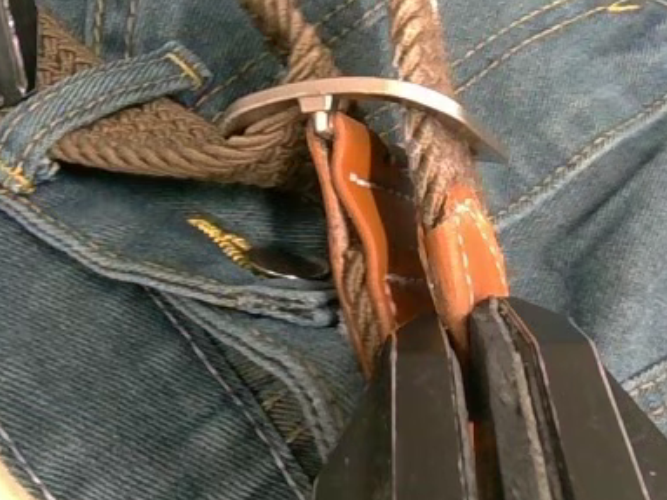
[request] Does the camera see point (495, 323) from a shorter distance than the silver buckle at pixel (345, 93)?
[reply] Yes.
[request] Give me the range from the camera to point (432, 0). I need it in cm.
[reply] 10.7 centimeters.
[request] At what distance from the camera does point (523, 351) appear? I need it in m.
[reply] About 0.074 meters from the camera.
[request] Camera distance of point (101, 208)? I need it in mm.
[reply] The depth is 151 millimeters.
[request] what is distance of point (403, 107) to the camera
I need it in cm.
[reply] 10.3 centimeters, roughly.
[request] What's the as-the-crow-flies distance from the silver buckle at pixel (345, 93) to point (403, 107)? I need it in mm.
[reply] Close to 9 millimeters.
